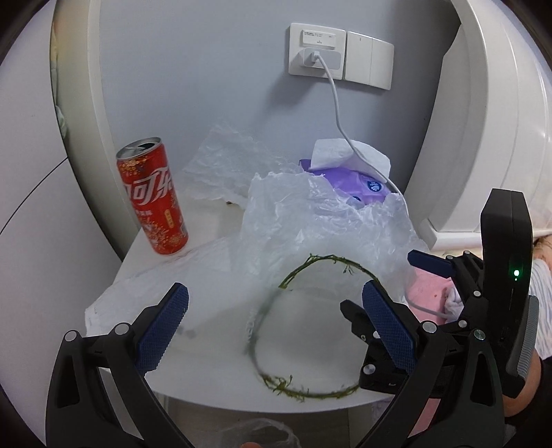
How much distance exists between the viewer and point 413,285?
27.2 cm

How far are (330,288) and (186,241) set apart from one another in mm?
197

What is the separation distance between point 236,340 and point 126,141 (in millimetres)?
395

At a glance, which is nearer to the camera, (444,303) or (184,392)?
(184,392)

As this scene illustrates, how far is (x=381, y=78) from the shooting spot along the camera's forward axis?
0.249m

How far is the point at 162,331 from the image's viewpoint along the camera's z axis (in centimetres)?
7.4

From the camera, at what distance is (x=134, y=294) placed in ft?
0.624

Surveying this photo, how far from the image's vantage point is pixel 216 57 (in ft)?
0.794

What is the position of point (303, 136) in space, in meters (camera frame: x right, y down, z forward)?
(0.053, -0.149, 0.341)

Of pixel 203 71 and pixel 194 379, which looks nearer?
pixel 194 379

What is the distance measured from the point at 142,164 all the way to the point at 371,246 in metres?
0.265

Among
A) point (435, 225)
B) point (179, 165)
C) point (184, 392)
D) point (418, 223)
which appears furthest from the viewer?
point (179, 165)

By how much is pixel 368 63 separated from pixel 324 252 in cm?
29.5

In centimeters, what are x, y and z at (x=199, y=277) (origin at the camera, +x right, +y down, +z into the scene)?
(-7.6, 5.5, 21.0)

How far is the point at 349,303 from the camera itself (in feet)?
0.487

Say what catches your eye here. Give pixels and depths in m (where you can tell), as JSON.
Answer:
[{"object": "wall socket", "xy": [295, 43], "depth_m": 0.224}, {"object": "opened red cola can", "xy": [151, 196], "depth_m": 0.200}, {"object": "white nightstand", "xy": [214, 344], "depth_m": 0.182}, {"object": "thin green twig ring", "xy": [324, 257]}, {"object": "purple tissue pack", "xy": [358, 179], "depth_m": 0.287}, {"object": "crumpled clear plastic bag", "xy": [310, 220]}]

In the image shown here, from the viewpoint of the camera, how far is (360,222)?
0.245 meters

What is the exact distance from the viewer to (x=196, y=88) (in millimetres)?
275
